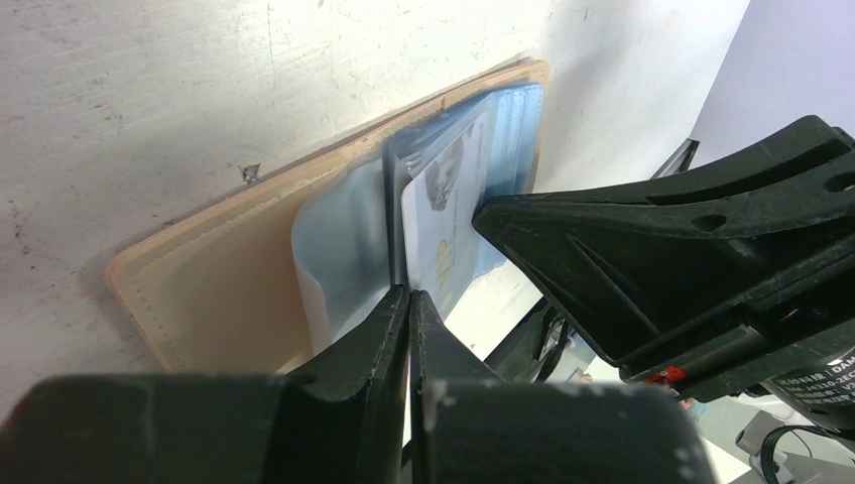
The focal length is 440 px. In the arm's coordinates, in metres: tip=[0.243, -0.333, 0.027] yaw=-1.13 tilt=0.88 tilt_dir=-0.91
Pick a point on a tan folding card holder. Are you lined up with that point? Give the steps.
Tan folding card holder: pixel (203, 281)
Spot straight below the gripper: (373, 273)
Error right in the picture ≈ -0.053 m
Error up in the picture ≈ 0.036 m
Picture right, in the arm's axes = (cos(yaw), sin(yaw)) = (cos(-1.13), sin(-1.13)) = (0.427, -0.904)
Picture up, in the arm's axes = (-sin(yaw), cos(yaw)) = (0.904, 0.427)
Move = error right · picture right + error up · picture up = -0.053 · (0.427, -0.904) + 0.036 · (0.904, 0.427) = (0.010, 0.063) m
Goal = tip + move = (0.243, -0.333) + (0.010, 0.063) = (0.253, -0.270) m
Distance to move = √(0.010² + 0.063²) = 0.064 m
Lined up (within 0.02 m)? 0.064 ≥ 0.02, so no
